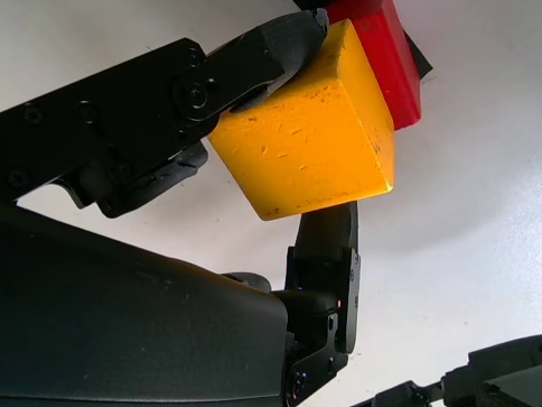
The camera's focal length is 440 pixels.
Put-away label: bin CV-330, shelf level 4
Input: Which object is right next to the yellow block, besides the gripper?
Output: the red block
Input: How much distance separates the camera from the red block seen at (381, 51)? [inches] Tell me briefly.
Output: Depth: 6.2 inches.
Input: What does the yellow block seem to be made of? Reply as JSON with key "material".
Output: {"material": "painted wood"}
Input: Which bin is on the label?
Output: CV-330
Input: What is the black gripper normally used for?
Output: gripping and holding objects
